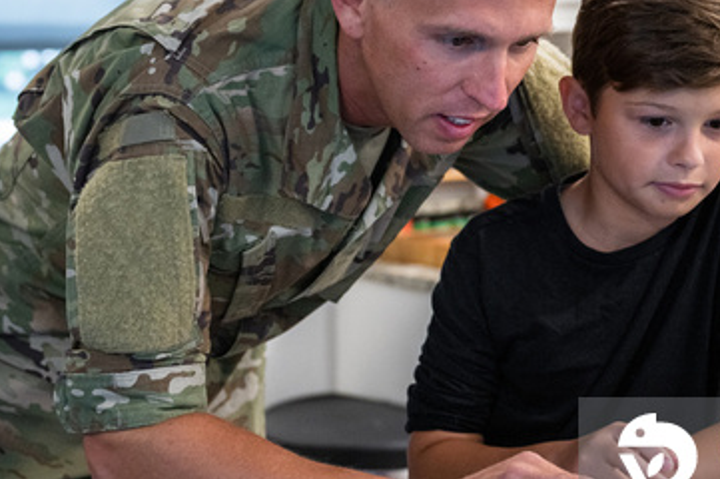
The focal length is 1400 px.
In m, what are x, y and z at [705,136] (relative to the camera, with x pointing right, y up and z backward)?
(0.34, 0.10, -1.40)

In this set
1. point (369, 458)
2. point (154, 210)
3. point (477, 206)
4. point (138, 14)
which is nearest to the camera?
point (154, 210)

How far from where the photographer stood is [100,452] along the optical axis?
3.82 feet

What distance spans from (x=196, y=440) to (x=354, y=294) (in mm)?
1845

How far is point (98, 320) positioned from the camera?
3.69 ft

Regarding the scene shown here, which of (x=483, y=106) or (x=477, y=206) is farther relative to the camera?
(x=477, y=206)

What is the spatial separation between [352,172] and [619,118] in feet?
0.89

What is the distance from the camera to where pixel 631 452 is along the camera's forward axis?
3.98 feet

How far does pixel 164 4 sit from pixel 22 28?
6182 mm

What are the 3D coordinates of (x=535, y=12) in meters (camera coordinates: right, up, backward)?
(0.15, 0.19, -1.19)

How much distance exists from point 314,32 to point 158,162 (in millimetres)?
251

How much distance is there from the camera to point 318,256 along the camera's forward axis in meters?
1.42

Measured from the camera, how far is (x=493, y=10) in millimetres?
1163

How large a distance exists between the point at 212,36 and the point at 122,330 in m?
0.32

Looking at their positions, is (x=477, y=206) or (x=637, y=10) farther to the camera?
(x=477, y=206)

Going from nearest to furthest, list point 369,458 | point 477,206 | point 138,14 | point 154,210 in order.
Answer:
point 154,210 < point 138,14 < point 369,458 < point 477,206

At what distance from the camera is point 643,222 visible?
4.73 feet

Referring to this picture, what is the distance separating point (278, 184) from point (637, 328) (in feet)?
1.27

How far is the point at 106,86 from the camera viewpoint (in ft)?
4.12

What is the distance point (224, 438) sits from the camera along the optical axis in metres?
1.15

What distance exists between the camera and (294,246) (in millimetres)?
1381

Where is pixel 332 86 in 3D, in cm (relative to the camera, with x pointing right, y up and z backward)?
(-3, 14, -133)
